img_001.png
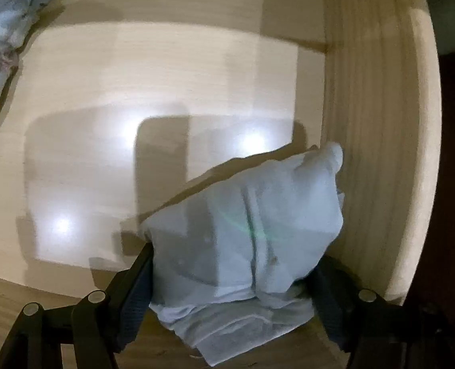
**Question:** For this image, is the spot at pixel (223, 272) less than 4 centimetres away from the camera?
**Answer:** No.

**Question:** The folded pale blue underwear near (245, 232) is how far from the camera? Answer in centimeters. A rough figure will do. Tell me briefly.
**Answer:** Looks like 8 centimetres.

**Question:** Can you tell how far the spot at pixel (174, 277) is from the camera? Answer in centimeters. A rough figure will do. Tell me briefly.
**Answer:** 9 centimetres, roughly.

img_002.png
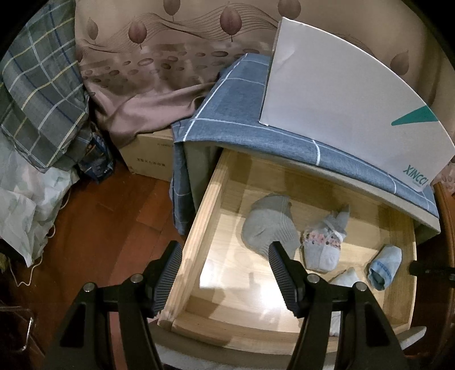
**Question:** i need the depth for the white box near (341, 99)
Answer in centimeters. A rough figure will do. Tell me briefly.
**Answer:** 12 centimetres, roughly.

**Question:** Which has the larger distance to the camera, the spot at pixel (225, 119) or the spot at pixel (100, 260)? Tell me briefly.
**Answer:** Probably the spot at pixel (100, 260).

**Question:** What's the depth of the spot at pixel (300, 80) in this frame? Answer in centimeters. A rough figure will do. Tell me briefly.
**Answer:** 12 centimetres from the camera.

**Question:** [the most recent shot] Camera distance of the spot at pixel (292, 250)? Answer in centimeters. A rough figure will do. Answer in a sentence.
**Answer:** It's about 22 centimetres away.

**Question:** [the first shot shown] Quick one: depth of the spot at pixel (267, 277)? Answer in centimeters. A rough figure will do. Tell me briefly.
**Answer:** 8 centimetres or so.

